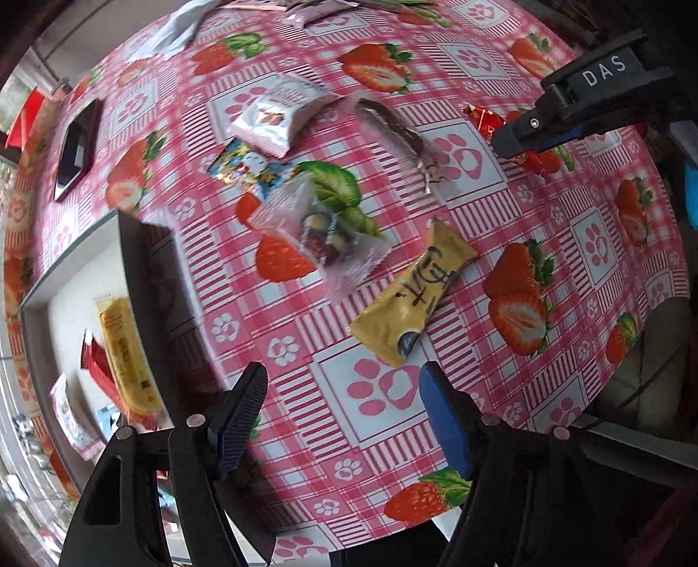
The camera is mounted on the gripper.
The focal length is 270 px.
The actual distance between the yellow packet @ (124, 349) and the blue cartoon candy @ (244, 168) is close to 15.4 centimetres.
As the crow flies, the dark bar @ (401, 134) to the yellow snack bar @ (415, 292) is 11.1 centimetres.
Of the yellow packet @ (124, 349) and the blue cartoon candy @ (244, 168), the one farther from the camera is the blue cartoon candy.
The photo places the dark bar @ (401, 134) at a depth of 16.2 centimetres.
The z-distance from the camera to the white tray @ (144, 270) is 15.7 centimetres.
The camera's distance to the yellow snack bar @ (415, 292) comes out to 16.2 centimetres.
The white cookie packet @ (279, 115) has a depth from the camera of 16.1 centimetres.
The depth at the spot at (405, 363) is 16.6 centimetres.
